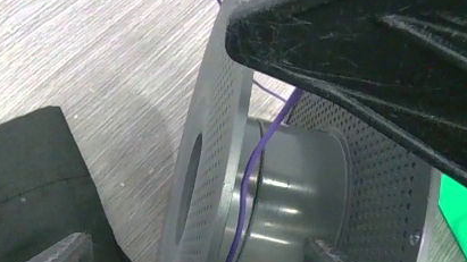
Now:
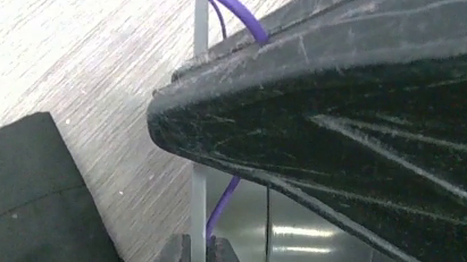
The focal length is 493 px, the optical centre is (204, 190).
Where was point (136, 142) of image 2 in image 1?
[139, 138]
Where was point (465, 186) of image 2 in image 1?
moved
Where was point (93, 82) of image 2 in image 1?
[101, 81]
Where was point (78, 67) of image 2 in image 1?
[88, 67]
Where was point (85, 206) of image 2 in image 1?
[89, 194]
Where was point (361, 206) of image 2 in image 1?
moved
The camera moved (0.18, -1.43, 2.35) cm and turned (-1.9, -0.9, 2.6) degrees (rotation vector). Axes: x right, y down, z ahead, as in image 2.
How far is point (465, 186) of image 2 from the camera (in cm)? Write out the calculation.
Same point in image 1: it moved, so can't triangulate
Depth ≈ 7.3 cm
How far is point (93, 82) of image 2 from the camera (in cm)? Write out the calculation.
Same point in image 1: (101, 81)
Lens distortion: small
Without the rotation = (101, 81) rotated by (1.9, 0.9, -2.6) degrees = (103, 69)
Disparity in y = 69 - 82 = -13 px
Pixels from centre = 69 - 190 = -121 px
Depth = (focal length * move down - pixels from centre * move ahead) / disparity = (493 * (-1.43) - (-121) * 2.35) / (-13) = (-704.99 - (-284.35)) / (-13) = -420.64 / (-13) = 32.4 cm
